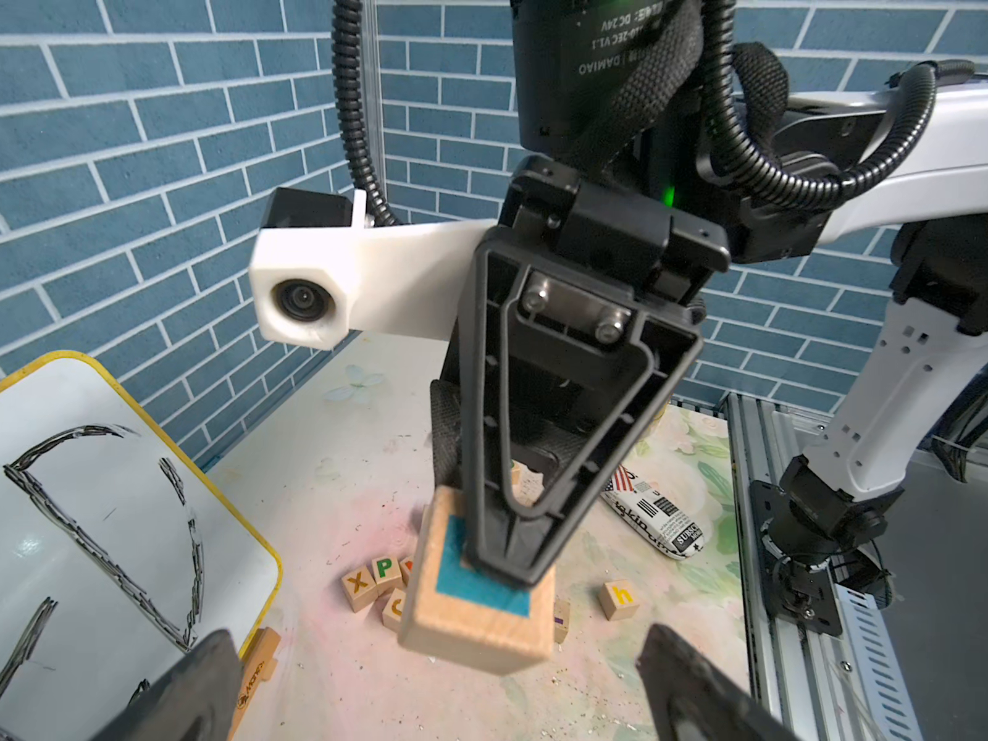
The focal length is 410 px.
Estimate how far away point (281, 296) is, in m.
0.122
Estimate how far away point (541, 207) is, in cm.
11.8
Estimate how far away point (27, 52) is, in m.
0.341
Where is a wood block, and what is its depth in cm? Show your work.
Pixel: (478, 623)
Edges: (414, 564), (552, 604)
Size in the image = √((552 − 414)² + (604 − 564)²) = 144 px
True size ≈ 3.1 cm
Distance = focal length × true size / size in the image = 410 × 3.1 / 144 = 8.8 cm
